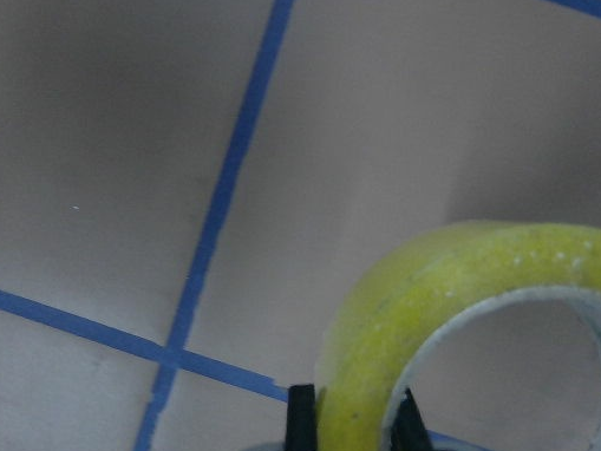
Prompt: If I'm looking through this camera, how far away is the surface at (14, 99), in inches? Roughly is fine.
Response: 11in.

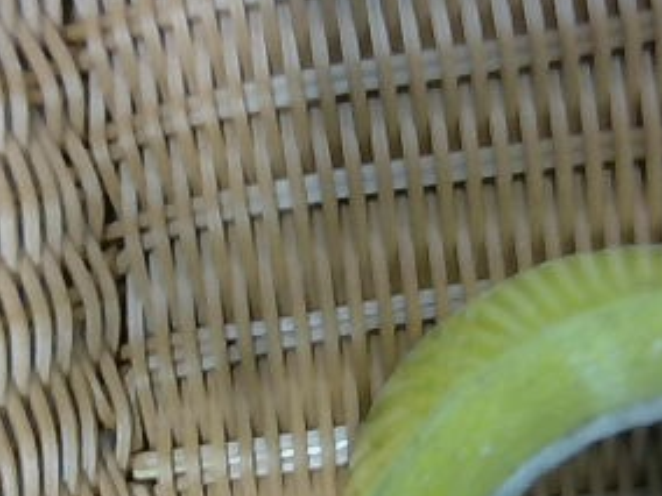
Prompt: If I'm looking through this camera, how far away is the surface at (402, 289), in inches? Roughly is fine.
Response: 8in.

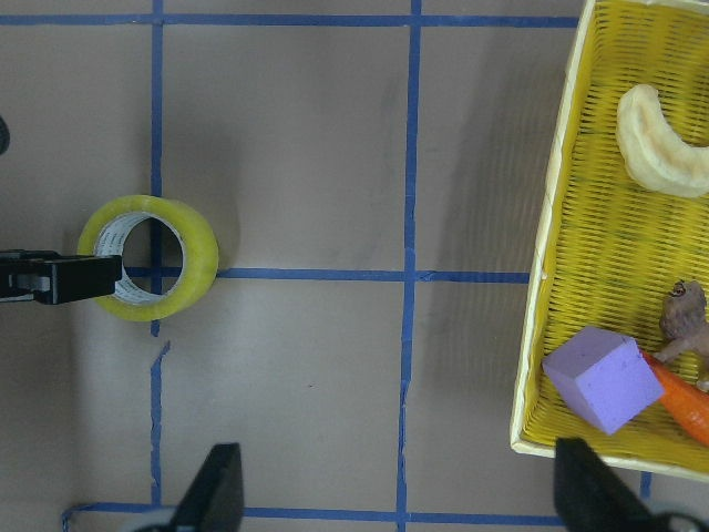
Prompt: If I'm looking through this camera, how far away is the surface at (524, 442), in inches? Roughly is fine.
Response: 16in.

